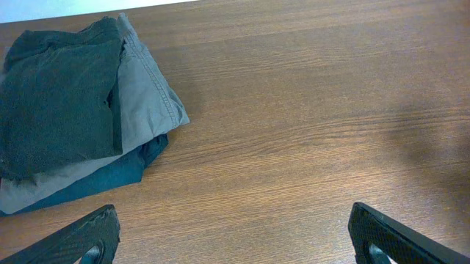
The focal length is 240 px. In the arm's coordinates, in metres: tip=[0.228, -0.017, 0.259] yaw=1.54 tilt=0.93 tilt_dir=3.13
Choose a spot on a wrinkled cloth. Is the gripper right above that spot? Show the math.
Wrinkled cloth: at (61, 124)
Where the gripper would land: (238, 244)
Offset right in the picture ≈ -0.215 m
Offset up in the picture ≈ 0.126 m
Picture right, in the arm's axes = (cos(yaw), sin(yaw)) = (cos(1.54), sin(1.54)) = (0.031, 1.000)
Picture up, in the arm's axes = (-sin(yaw), cos(yaw)) = (-1.000, 0.031)
Move = offset right × picture right + offset up × picture up = -0.215 × (0.031, 1.000) + 0.126 × (-1.000, 0.031) = (-0.133, -0.211) m
New position = tip + move = (0.228, -0.017) + (-0.133, -0.211) = (0.095, -0.228) m
Length of the move = √((-0.133)² + (-0.211)²) = 0.249 m
Lined up (within 0.02 m)? 0.249 ≥ 0.02, so no
